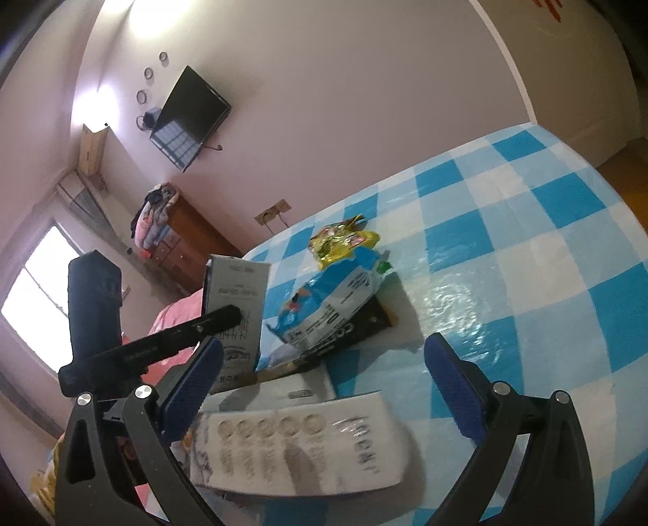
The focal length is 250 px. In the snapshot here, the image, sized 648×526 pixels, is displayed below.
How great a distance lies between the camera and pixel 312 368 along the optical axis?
0.187 meters

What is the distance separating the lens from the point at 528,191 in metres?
0.162

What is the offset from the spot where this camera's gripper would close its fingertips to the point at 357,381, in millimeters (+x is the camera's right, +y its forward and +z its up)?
(22, 42, -48)

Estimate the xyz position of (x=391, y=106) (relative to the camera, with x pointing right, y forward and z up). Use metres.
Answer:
(0.319, 1.006, 0.793)

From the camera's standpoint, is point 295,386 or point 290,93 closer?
point 295,386

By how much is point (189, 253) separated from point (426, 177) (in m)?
2.115

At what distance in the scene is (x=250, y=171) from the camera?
1.530 metres

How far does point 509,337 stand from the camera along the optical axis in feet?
0.384

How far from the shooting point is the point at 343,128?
46.00 inches

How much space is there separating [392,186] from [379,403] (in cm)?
27.9

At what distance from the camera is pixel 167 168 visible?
164.8cm

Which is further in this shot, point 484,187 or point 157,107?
point 157,107

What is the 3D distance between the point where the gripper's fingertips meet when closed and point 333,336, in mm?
58

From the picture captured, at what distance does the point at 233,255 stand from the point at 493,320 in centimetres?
225.9

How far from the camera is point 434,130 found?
1.039 meters

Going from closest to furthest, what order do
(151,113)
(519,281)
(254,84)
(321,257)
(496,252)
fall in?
1. (519,281)
2. (496,252)
3. (321,257)
4. (254,84)
5. (151,113)

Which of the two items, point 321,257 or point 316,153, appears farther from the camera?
point 316,153

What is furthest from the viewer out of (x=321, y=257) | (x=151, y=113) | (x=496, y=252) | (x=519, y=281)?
(x=151, y=113)

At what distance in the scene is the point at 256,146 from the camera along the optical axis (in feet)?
4.495

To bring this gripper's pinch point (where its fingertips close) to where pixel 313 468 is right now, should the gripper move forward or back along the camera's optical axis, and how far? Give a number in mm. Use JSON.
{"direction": "back", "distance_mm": 32}

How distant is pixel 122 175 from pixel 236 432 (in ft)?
9.428

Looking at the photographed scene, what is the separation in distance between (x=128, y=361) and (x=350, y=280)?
0.170m

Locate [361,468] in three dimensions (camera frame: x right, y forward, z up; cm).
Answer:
(1.7, 9.3, -9.9)

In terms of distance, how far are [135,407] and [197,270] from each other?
2.362m

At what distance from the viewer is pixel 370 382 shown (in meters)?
0.164

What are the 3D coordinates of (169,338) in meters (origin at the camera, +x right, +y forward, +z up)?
(-0.105, 0.139, -0.047)

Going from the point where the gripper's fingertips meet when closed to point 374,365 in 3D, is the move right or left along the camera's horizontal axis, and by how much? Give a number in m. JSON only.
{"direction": "right", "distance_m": 0.034}
